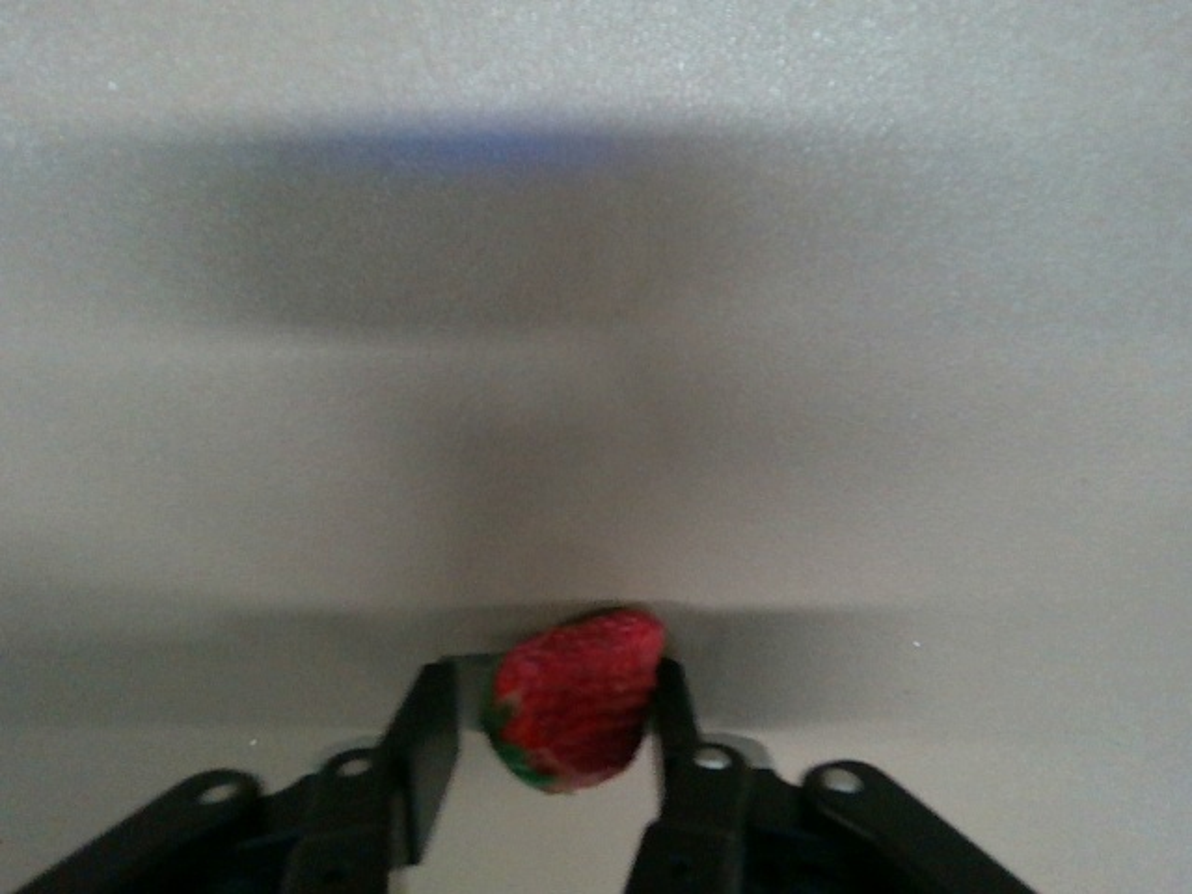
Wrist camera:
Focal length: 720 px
In the real world, how wide is the red strawberry near (x=568, y=706)?
Answer:
around 3.1cm
Can you tell how far the red strawberry near (x=568, y=706) is from the camera?
Answer:
around 14.3cm
